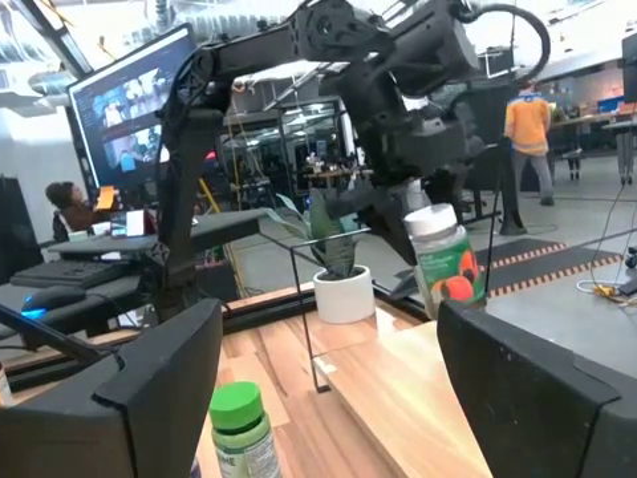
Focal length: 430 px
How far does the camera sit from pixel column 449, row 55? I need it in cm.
About 39.0cm

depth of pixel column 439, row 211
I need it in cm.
About 39.6cm

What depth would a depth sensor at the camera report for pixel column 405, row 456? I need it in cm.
About 32.3cm

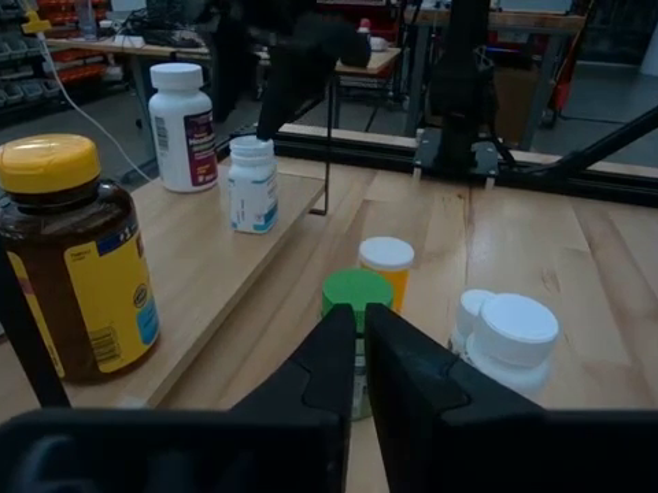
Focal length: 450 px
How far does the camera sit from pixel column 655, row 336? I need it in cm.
About 39.1cm

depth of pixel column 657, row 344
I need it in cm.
About 38.2cm

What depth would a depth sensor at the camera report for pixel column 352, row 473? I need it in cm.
About 27.1cm

